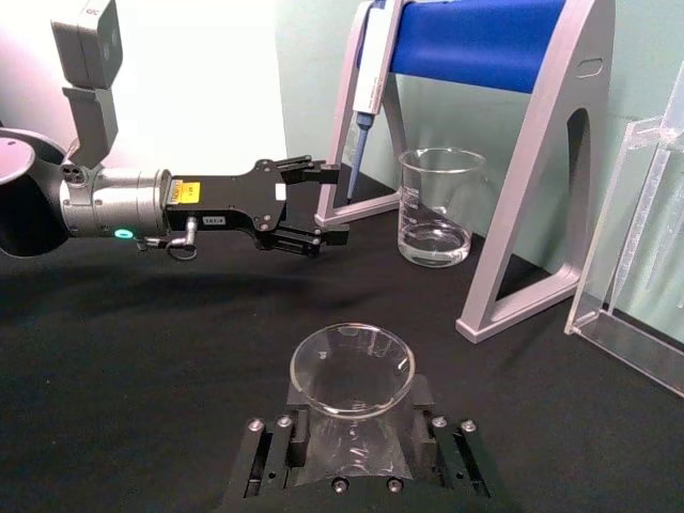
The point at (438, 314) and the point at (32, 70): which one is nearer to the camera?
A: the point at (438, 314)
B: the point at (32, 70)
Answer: A: the point at (438, 314)
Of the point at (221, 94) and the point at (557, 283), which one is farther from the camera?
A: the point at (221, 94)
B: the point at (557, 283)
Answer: A: the point at (221, 94)
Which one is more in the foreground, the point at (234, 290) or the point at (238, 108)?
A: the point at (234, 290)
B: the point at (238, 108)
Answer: A: the point at (234, 290)
